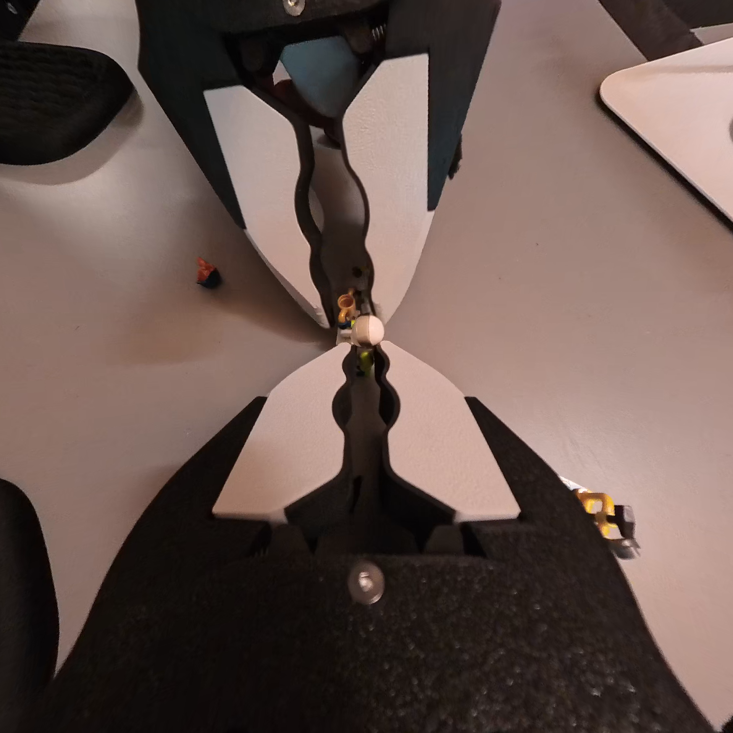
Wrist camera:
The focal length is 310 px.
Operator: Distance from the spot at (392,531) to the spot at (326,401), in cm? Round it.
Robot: Best guess: 8 cm.
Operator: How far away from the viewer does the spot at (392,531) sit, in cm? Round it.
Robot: Roughly 13 cm from the viewpoint.
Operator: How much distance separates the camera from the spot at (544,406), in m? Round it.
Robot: Depth: 0.15 m.
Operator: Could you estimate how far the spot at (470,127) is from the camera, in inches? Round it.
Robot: Looks like 9 in.
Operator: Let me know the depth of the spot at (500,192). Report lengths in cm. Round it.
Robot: Somewhere near 20 cm.
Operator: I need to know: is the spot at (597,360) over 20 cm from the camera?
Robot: No
